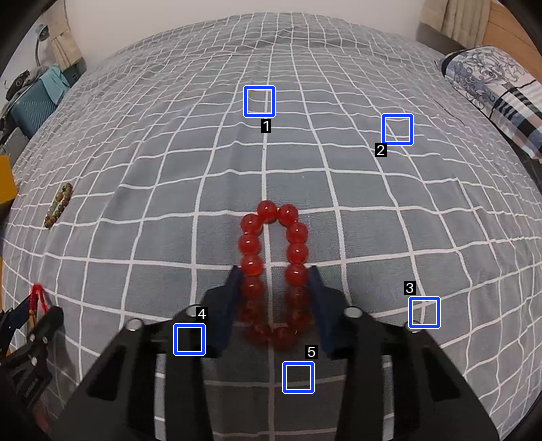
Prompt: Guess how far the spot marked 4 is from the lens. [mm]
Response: 58mm.

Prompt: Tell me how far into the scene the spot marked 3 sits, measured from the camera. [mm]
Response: 102mm.

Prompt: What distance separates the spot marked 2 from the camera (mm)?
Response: 206mm.

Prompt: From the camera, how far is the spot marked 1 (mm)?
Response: 243mm.

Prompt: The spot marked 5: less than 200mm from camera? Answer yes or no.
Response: Yes.

